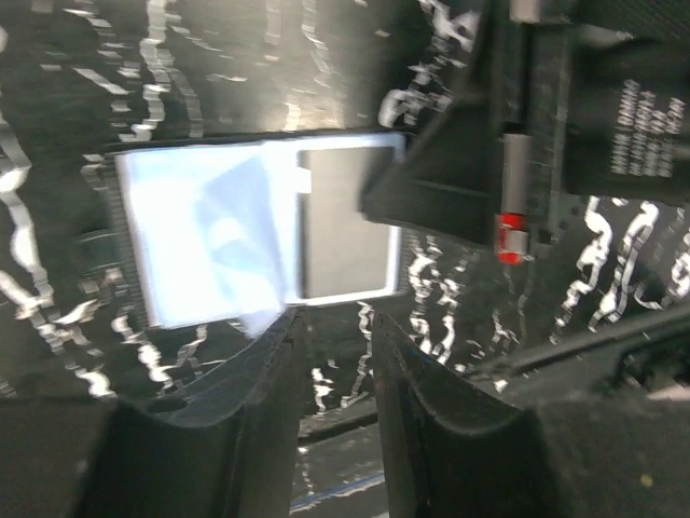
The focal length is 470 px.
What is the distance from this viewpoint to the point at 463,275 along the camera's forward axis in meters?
0.313

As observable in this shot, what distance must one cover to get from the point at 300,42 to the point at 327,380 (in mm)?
212

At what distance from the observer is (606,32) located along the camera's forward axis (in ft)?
0.500

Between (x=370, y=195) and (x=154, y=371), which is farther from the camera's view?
(x=154, y=371)

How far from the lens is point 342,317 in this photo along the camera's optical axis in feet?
0.977

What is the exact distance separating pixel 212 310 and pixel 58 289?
3.00 inches

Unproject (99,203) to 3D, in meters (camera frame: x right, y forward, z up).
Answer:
(-0.116, 0.219, 0.026)

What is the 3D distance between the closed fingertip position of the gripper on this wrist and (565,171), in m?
0.097

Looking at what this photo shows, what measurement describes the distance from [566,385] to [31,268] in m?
0.417

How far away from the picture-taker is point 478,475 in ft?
0.143

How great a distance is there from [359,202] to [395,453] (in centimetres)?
18.4

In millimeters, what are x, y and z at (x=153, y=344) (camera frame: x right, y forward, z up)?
(-109, 265, -49)

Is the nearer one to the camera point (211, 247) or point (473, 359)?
point (211, 247)

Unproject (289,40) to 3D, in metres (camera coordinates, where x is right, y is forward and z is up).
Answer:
(-0.025, 0.210, 0.098)

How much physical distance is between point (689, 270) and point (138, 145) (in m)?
0.428

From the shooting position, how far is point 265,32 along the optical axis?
20.6cm

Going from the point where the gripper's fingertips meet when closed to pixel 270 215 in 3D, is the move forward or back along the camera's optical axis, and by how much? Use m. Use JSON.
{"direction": "forward", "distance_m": 0.090}

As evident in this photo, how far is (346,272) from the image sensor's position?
0.886 feet

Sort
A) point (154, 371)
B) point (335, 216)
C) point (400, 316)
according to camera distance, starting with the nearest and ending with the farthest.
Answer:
point (335, 216) < point (154, 371) < point (400, 316)

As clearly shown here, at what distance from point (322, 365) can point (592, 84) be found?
22.7cm

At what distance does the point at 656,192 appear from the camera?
155mm

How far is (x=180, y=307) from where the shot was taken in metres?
0.247

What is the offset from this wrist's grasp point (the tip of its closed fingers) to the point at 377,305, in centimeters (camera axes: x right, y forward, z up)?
(2.4, 15.2, -1.1)

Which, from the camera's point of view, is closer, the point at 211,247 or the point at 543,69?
the point at 543,69

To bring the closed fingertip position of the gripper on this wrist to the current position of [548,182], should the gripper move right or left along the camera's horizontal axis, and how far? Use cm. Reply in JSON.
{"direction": "right", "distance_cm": 7.3}

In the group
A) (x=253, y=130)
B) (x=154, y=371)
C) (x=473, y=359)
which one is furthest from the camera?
(x=473, y=359)

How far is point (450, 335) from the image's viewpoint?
33.7 cm
